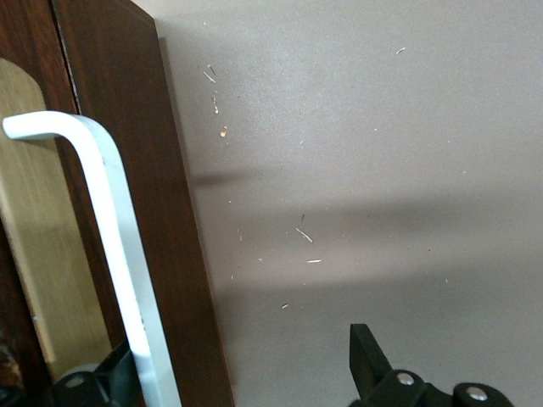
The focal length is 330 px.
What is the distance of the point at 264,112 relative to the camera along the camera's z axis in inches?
9.82

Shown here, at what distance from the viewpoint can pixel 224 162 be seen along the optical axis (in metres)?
0.261

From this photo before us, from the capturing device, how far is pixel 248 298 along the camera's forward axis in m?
0.280

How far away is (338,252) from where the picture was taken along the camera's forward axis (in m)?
0.261

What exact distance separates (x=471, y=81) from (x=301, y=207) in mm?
147

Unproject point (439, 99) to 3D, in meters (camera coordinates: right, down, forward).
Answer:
(0.116, -0.076, 0.229)

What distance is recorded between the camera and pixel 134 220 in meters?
0.121

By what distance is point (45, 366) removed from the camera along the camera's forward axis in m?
0.117

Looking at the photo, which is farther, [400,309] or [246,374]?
[246,374]

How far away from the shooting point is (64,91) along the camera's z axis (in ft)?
0.463

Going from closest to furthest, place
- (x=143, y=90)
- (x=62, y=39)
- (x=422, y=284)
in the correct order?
(x=62, y=39) → (x=143, y=90) → (x=422, y=284)

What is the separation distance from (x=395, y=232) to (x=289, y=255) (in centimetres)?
8.4

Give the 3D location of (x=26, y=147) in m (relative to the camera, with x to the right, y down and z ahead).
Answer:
(-0.090, -0.022, 0.119)

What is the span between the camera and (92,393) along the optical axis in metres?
0.097

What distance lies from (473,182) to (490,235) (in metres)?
0.042

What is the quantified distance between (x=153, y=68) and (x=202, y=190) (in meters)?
0.096

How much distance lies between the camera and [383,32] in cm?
22.7

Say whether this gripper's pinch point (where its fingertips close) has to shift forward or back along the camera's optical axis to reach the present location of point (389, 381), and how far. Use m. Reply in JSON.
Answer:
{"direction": "back", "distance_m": 0.062}

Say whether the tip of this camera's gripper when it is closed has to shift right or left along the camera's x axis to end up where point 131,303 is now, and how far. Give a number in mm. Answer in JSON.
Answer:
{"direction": "left", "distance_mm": 41}

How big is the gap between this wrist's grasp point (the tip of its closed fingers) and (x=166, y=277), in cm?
7.1

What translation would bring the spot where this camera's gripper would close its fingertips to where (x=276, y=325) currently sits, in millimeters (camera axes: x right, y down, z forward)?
(12, 39, 116)

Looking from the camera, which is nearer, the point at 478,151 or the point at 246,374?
the point at 478,151

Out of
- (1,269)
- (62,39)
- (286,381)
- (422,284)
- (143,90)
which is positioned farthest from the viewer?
(286,381)

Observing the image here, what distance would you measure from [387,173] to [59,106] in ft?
0.675

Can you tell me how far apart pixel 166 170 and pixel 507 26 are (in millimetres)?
247

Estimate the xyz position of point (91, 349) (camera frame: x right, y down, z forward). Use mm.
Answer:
(-74, 58, 132)

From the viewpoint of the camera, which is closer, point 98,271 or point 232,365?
point 98,271
